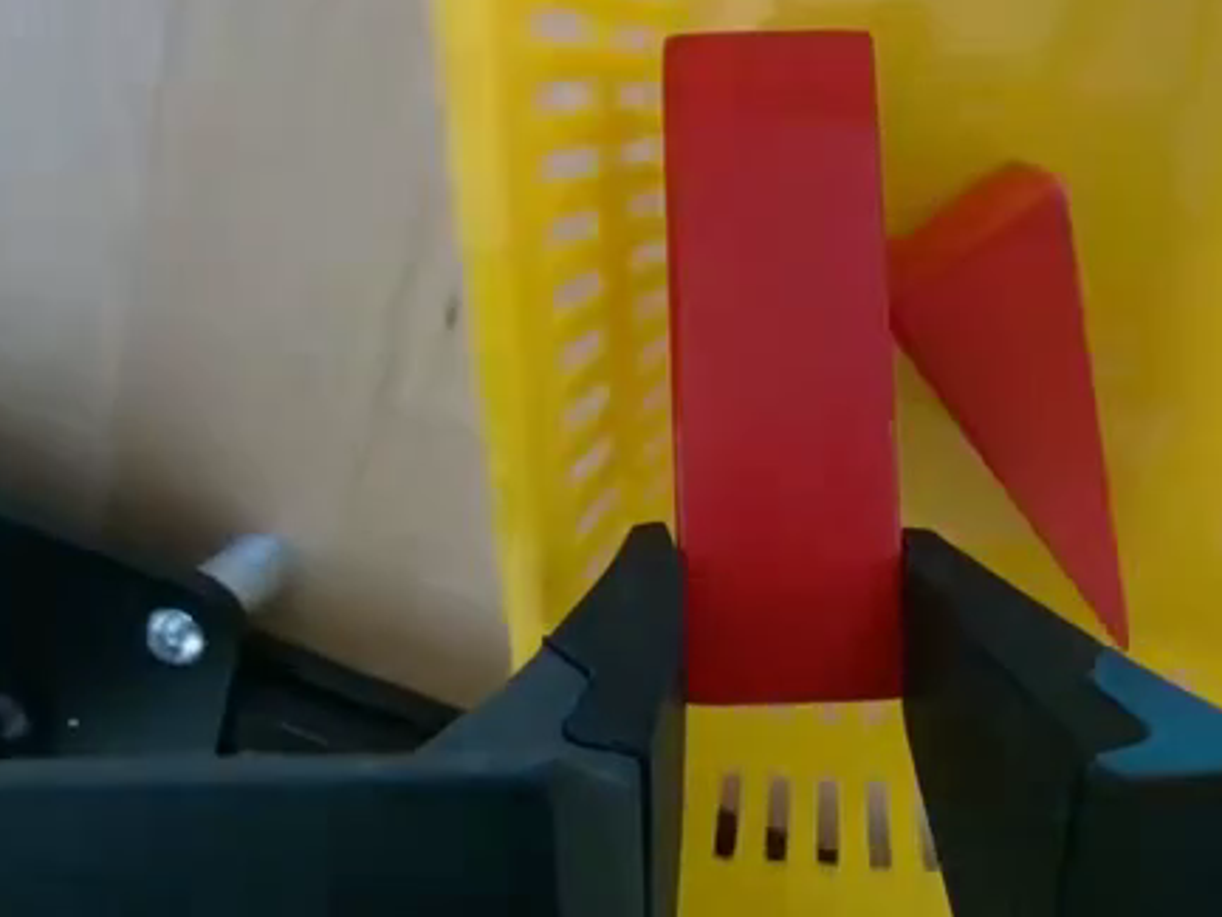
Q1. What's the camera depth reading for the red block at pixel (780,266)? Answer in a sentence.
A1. The distance from the camera to the red block at pixel (780,266) is 3.7 inches.

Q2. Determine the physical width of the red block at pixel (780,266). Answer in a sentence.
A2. Width-wise, the red block at pixel (780,266) comes in at 0.9 inches.

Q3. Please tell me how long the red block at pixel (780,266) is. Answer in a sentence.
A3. In the real world, the longest dimension of the red block at pixel (780,266) is about 2.7 inches.

